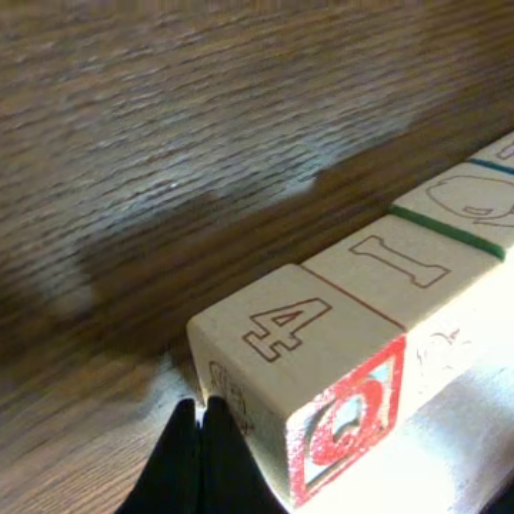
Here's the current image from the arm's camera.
- In the end effector's frame, what displacement reaches the beige block seen at column 507, row 213 in metres? Use signs: + is right and up and forward.
= [0.07, 0.04, 0.03]
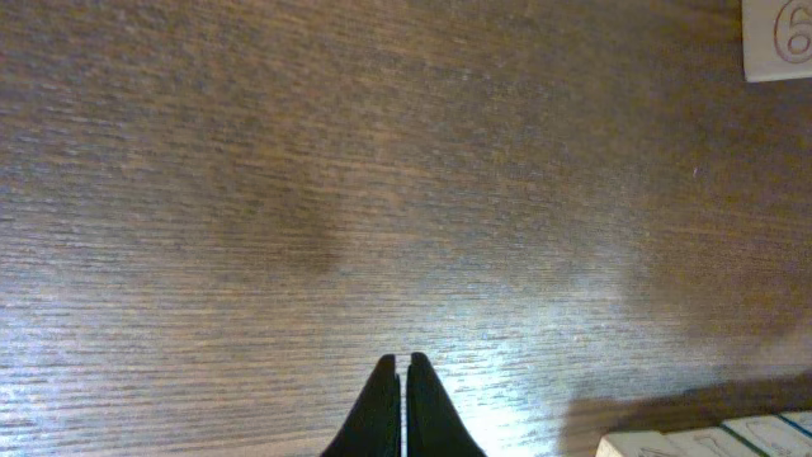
- In the end effector's frame, what displacement reaches the beige block seen at column 765, row 42 in metres? Positive means right and up and forward.
= [0.11, 0.07, 0.07]
